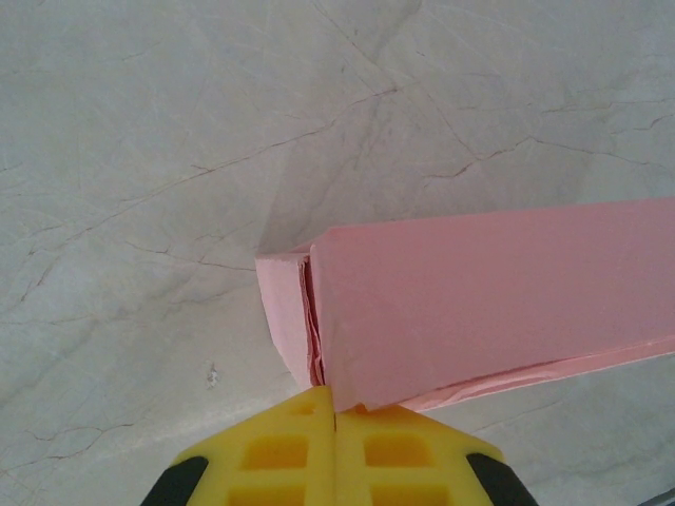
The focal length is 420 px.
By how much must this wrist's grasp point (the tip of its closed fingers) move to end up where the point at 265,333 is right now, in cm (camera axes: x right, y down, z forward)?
(-3.1, 0.1, 9.8)

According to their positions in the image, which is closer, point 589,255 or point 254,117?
point 589,255

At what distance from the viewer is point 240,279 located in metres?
0.186

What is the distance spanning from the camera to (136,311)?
0.174 meters

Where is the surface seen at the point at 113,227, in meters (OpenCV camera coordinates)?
(-0.090, -0.011, 0.169)

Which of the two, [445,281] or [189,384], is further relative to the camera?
[189,384]

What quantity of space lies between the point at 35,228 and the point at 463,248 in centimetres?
16.2

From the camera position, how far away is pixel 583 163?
23.6cm

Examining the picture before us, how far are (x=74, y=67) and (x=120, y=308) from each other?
97 mm

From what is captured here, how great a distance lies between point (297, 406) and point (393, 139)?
0.153 metres

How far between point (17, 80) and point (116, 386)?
127mm

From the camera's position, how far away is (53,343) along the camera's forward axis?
0.166 m

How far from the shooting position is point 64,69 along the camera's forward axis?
0.160 m

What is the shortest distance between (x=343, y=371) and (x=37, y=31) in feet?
0.575

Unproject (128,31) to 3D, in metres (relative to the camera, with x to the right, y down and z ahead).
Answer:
(-0.082, -0.090, 0.165)

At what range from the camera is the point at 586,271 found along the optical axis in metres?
0.094

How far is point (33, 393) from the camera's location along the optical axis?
165mm

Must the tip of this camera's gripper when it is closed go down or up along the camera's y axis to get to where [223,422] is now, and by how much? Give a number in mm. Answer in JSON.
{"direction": "down", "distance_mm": 42}

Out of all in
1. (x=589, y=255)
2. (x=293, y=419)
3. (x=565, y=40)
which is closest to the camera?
(x=293, y=419)

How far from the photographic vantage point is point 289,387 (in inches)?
7.73

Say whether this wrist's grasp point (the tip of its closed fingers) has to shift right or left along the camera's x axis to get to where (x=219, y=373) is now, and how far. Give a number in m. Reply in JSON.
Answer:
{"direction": "left", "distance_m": 0.051}

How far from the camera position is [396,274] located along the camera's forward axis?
0.086 m

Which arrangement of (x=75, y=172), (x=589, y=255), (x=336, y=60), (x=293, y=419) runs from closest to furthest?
(x=293, y=419) < (x=589, y=255) < (x=75, y=172) < (x=336, y=60)

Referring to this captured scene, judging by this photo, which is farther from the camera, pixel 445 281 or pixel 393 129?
pixel 393 129

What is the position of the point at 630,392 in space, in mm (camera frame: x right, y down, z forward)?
(190, 88, 261)

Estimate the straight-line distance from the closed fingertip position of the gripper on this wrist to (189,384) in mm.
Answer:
112

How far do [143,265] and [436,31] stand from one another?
0.177 meters
